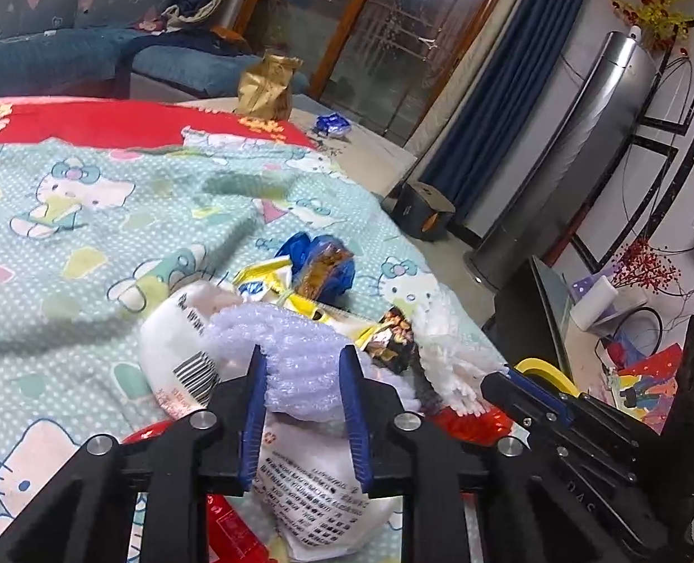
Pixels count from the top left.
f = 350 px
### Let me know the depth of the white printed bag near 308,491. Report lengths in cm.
13

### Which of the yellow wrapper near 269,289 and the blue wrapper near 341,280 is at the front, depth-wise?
yellow wrapper

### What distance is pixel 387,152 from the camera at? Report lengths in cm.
143

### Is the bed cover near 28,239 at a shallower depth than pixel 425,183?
Yes

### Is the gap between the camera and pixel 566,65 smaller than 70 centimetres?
No

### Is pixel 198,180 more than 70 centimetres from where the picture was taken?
No

